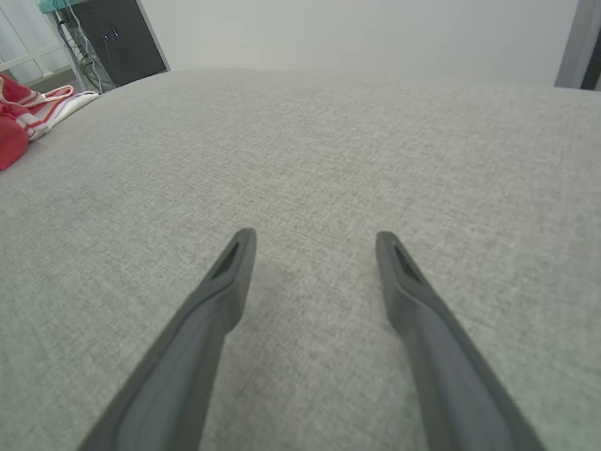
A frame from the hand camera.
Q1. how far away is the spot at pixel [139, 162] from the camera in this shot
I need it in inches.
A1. ~8.7 in

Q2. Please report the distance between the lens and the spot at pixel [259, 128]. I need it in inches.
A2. ~8.9 in

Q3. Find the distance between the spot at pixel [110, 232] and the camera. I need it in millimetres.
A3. ~163 mm

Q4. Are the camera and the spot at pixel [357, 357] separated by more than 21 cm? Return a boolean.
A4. false

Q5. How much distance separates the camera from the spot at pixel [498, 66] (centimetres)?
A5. ~43.7 cm

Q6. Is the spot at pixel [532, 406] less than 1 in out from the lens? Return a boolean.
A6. false

